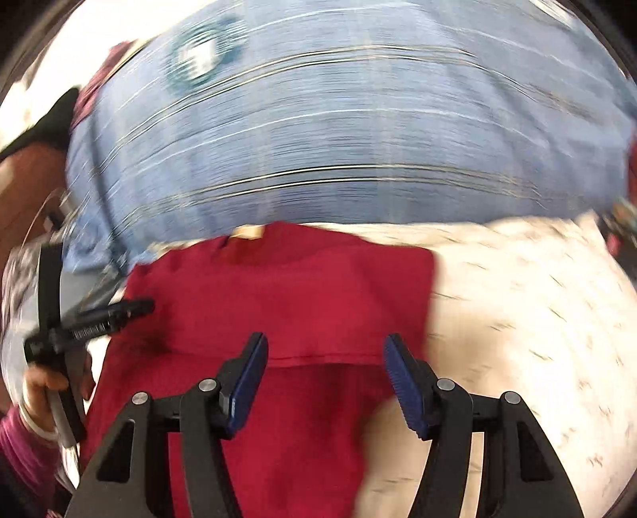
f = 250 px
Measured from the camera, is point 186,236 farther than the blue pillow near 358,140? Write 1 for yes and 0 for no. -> 1
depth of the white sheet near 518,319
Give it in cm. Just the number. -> 16.1
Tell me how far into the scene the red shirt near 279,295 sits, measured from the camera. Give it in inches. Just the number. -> 8.7
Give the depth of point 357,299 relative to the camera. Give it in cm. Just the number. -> 19.2
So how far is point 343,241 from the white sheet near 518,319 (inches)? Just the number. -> 8.0
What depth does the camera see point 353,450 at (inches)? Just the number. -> 5.0
